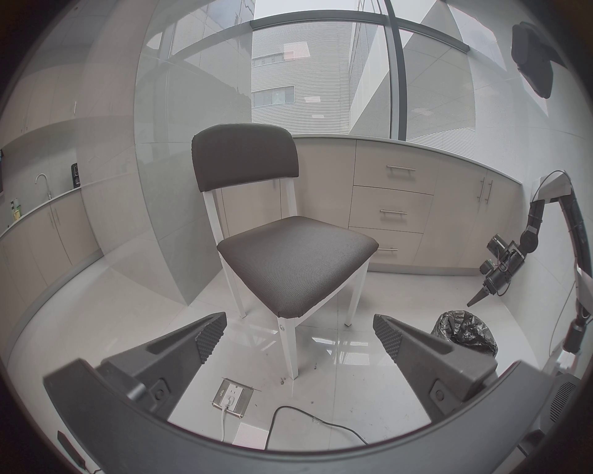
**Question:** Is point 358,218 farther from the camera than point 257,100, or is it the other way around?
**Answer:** Point 257,100

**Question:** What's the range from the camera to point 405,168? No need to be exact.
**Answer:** About 63 cm

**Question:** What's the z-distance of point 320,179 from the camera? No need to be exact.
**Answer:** About 77 cm

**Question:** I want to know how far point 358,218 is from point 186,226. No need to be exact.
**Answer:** About 89 cm

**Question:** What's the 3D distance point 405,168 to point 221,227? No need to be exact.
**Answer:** About 112 cm

